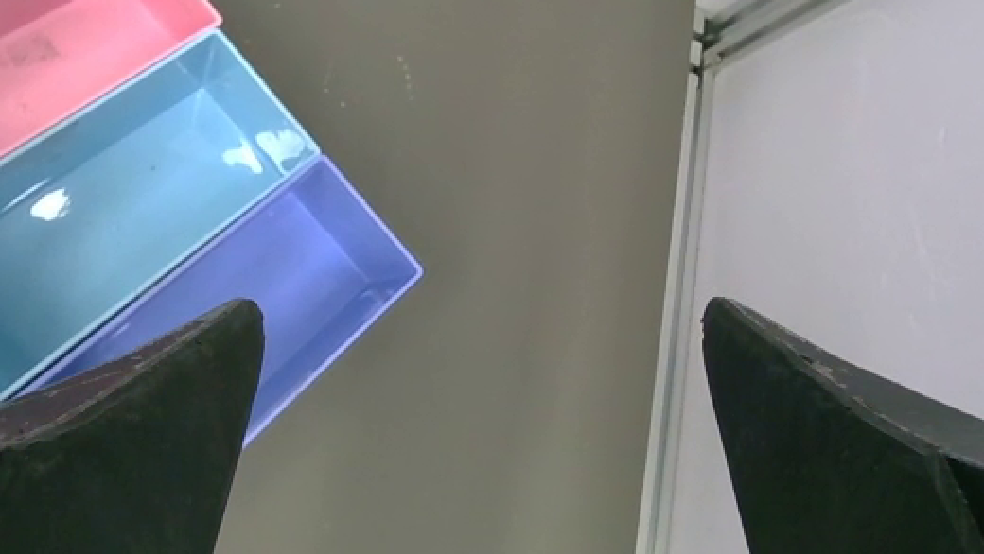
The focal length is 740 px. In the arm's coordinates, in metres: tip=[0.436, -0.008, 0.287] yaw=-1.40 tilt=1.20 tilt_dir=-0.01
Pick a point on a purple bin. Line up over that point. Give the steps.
Purple bin: at (313, 256)
Spot straight below the gripper: (280, 382)
Error right in the picture ~ 0.019 m
Error up in the picture ~ 0.071 m
Picture right, in the arm's axes = (cos(yaw), sin(yaw)) = (cos(-1.40), sin(-1.40)) = (0.170, -0.985)
Picture up, in the arm's axes = (-sin(yaw), cos(yaw)) = (0.985, 0.170)
Move = error right * picture right + error up * picture up = 0.019 * (0.170, -0.985) + 0.071 * (0.985, 0.170) = (0.073, -0.007) m
Goal = tip + move = (0.436, -0.008) + (0.073, -0.007) = (0.509, -0.015) m
Distance to move = sqrt(0.073**2 + (-0.007)**2) = 0.073 m
Lined up to begin with (within 0.02 m)? 0.073 >= 0.02, so no
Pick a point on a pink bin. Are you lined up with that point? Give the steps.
Pink bin: at (14, 38)
Spot straight below the gripper: (280, 382)
Error right in the picture ~ -0.136 m
Error up in the picture ~ 0.161 m
Picture right, in the arm's axes = (cos(yaw), sin(yaw)) = (cos(-1.40), sin(-1.40)) = (0.170, -0.985)
Picture up, in the arm's axes = (-sin(yaw), cos(yaw)) = (0.985, 0.170)
Move = error right * picture right + error up * picture up = -0.136 * (0.170, -0.985) + 0.161 * (0.985, 0.170) = (0.135, 0.161) m
Goal = tip + move = (0.436, -0.008) + (0.135, 0.161) = (0.571, 0.153) m
Distance to move = sqrt(0.135**2 + 0.161**2) = 0.210 m
Lined up (within 0.02 m)? 0.210 >= 0.02, so no
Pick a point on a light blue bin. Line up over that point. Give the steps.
Light blue bin: at (48, 242)
Spot straight below the gripper: (280, 382)
Error right in the picture ~ -0.105 m
Error up in the picture ~ 0.063 m
Picture right, in the arm's axes = (cos(yaw), sin(yaw)) = (cos(-1.40), sin(-1.40)) = (0.170, -0.985)
Picture up, in the arm's axes = (-sin(yaw), cos(yaw)) = (0.985, 0.170)
Move = error right * picture right + error up * picture up = -0.105 * (0.170, -0.985) + 0.063 * (0.985, 0.170) = (0.044, 0.114) m
Goal = tip + move = (0.436, -0.008) + (0.044, 0.114) = (0.480, 0.106) m
Distance to move = sqrt(0.044**2 + 0.114**2) = 0.122 m
Lined up to begin with (within 0.02 m)? 0.122 >= 0.02, so no
